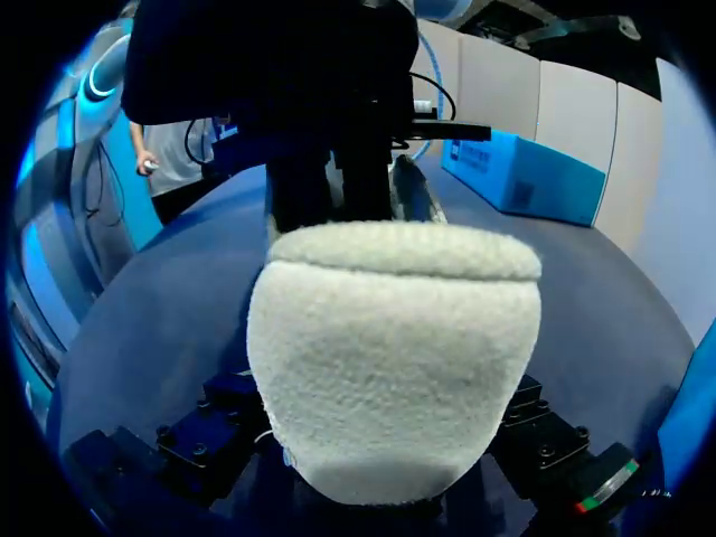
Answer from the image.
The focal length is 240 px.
pixel column 483, row 463 distance from viewpoint: 0.086 m
pixel column 539, row 124 distance from viewpoint: 1.447 m
pixel column 538, row 244 distance from viewpoint: 0.280 m
pixel column 483, row 437 distance from viewpoint: 0.048 m
pixel column 204, row 223 distance from viewpoint: 0.322 m
